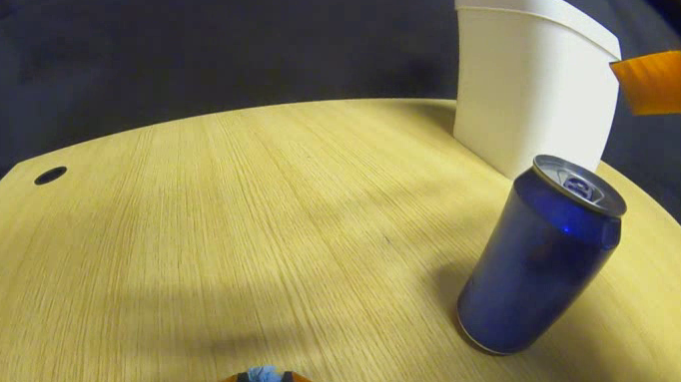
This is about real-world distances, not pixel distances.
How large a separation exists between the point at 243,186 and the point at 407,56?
420mm

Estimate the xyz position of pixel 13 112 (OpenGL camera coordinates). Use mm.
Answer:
(-469, 177, -280)

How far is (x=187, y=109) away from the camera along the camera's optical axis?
17.49 inches

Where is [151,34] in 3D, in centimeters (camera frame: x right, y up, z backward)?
(-23.5, 26.4, -33.8)

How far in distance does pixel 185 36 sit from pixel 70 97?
199mm

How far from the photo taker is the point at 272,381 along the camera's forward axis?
0.378 feet

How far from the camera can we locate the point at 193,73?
40.9 cm

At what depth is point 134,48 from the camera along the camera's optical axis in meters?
0.340

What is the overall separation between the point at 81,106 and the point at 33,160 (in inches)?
5.69

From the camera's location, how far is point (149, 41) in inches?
13.53

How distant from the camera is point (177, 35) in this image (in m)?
0.357

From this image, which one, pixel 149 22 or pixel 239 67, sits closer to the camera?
pixel 149 22

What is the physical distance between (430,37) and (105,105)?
1.826ft

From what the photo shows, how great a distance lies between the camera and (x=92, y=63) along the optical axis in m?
0.319

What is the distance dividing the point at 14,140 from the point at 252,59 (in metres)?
0.410

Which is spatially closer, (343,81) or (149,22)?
(149,22)

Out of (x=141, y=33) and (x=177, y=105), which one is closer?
(x=141, y=33)

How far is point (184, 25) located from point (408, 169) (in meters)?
0.363

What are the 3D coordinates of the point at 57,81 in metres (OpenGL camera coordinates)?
(-0.381, 0.212, -0.303)

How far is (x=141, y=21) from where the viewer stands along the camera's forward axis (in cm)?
31.8

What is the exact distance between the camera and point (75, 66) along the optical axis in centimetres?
30.7
